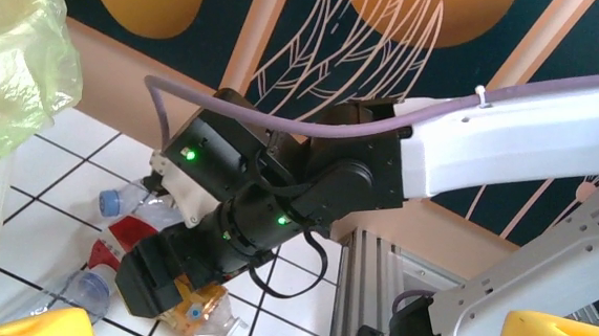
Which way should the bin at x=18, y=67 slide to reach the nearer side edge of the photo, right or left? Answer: left
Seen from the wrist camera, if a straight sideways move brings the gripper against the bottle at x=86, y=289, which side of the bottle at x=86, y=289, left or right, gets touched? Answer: right
